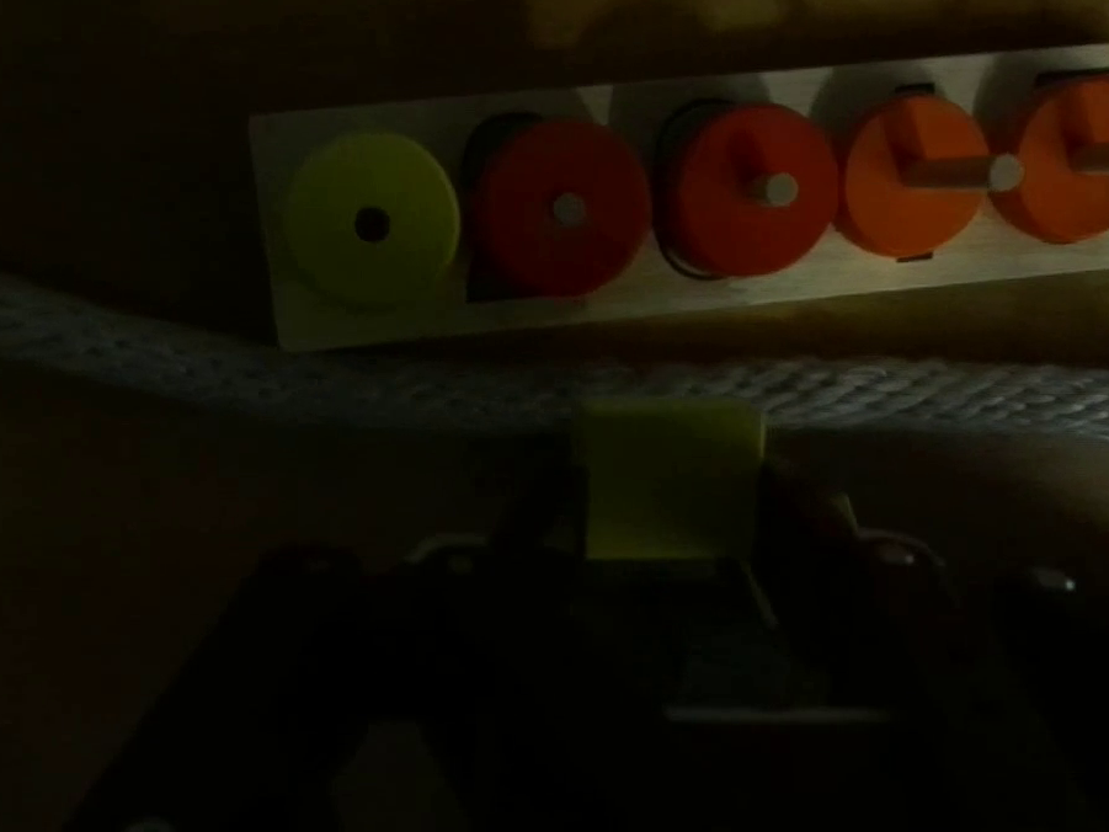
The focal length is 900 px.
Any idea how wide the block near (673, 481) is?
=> 3.0 centimeters.
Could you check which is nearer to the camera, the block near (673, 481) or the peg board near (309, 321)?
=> The block.
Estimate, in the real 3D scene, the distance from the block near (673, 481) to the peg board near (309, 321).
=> 9.4 centimeters.
